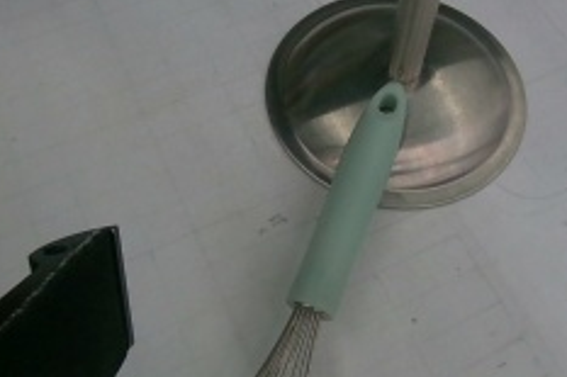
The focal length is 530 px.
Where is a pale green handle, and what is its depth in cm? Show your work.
Pixel: (368, 154)
Edges: (331, 189), (377, 206)
Span in pixels = √((377 - 331)² + (206 - 189)²) = 49 px
Actual span ≈ 2.2 cm
Depth = focal length × actual span / span in pixels = 530 × 2.2 / 49 = 23.8 cm
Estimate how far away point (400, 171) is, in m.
0.28
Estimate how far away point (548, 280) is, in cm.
26.0
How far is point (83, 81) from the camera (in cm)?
29.7
